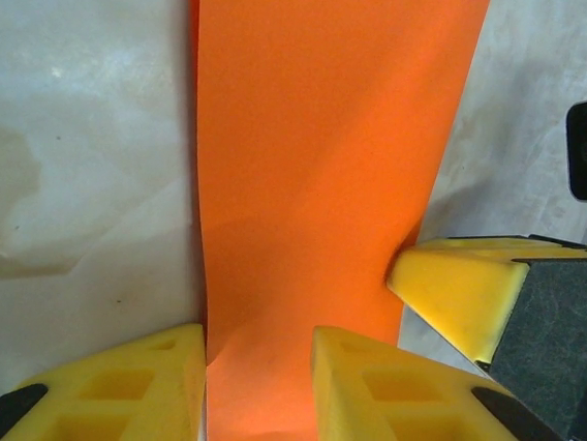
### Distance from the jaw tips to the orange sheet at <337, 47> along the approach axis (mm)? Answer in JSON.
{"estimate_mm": 25}

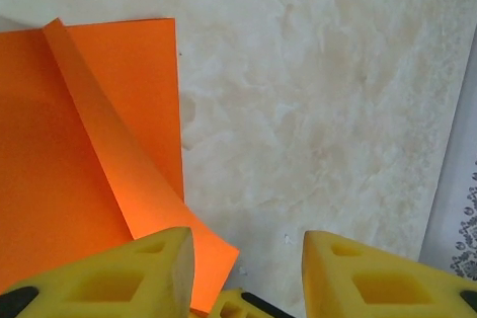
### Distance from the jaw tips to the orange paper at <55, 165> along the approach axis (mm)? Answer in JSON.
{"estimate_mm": 56}

